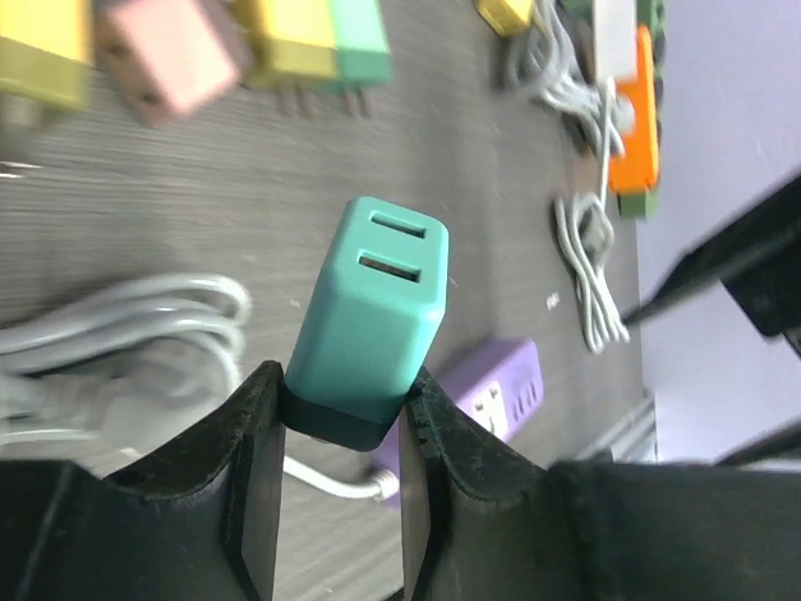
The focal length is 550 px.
Q: With x increasing rightward in the image, would sorting the list [the purple power strip, the yellow plug at (17,41)] by descending x leave it unchanged? Return JSON.
A: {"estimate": "yes"}
Q: If the camera may only move in a straight line, which of the purple power strip or the yellow plug at (17,41) is the shorter trip to bump? Return JSON.
A: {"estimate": "the yellow plug"}
Q: After a left-right flip of the image, is the purple power strip to the left or right of the yellow plug at (17,41)? Return JSON.
A: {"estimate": "left"}
Q: In a coordinate system for this image where y increases upward, would the yellow plug at (17,41) get a higher y value than the teal USB plug at (374,313)? Return JSON.
A: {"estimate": "yes"}
Q: At a constant speed, which of the yellow plug at (17,41) or the purple power strip would the camera reach later if heading straight for it? Return JSON.
A: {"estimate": "the purple power strip"}
